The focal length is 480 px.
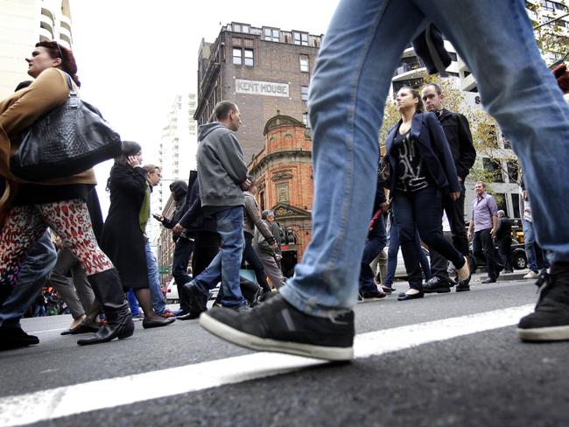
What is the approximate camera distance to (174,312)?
6750mm

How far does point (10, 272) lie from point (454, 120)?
195 inches

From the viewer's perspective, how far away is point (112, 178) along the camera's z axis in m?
4.12

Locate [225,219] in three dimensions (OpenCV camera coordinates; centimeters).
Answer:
(-57, 5, 459)

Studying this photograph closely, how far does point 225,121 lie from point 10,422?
14.0 ft

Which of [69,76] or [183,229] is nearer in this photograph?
[69,76]

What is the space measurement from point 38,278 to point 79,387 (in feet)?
9.26

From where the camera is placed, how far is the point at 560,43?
1238cm

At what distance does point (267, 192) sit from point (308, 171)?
3.94 m

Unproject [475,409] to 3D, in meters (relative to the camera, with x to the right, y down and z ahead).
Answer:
(0.34, 0.35, 0.85)

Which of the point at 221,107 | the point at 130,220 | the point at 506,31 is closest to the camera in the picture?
the point at 506,31

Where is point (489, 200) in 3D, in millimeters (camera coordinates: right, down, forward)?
(3581, -221, 8328)

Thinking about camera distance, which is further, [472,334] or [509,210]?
[509,210]

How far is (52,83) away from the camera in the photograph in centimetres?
295

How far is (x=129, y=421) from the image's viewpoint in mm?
994

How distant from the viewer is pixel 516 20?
148 cm

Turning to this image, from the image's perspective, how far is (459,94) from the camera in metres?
26.5

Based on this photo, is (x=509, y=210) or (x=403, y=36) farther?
(x=509, y=210)

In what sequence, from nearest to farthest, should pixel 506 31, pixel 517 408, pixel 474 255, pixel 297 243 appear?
pixel 517 408
pixel 506 31
pixel 474 255
pixel 297 243

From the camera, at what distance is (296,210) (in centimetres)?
3512

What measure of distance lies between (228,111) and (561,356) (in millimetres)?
4373

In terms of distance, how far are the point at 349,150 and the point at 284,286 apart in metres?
0.47

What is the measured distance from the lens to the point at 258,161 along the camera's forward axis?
39188 mm
